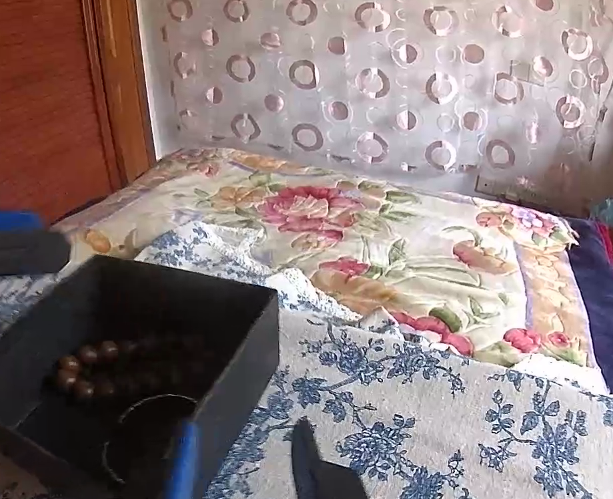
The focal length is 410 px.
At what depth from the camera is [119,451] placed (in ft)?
0.554

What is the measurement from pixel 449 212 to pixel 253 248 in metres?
0.582

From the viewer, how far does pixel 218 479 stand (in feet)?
0.554

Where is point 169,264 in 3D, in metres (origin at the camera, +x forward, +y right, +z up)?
(0.773, -0.267, -0.026)

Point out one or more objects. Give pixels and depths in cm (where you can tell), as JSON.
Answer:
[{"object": "wooden bead bracelet", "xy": [112, 366]}, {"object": "black box", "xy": [246, 341], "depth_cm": 17.4}]

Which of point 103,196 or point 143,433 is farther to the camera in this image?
point 103,196

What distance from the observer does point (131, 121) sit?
203.3 centimetres

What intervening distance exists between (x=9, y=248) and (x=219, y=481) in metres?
0.140

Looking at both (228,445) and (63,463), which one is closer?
(63,463)

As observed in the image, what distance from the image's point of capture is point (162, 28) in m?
1.915

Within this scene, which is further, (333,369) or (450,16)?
(450,16)

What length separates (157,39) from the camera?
1.952 m

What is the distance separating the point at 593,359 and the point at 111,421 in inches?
32.35

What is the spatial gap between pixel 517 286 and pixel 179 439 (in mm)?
899

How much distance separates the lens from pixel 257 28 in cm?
182.3

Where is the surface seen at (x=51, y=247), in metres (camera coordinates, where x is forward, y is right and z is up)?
(0.139, -0.098, 0.005)

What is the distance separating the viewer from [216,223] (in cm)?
104.1

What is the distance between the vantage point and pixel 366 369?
237 mm
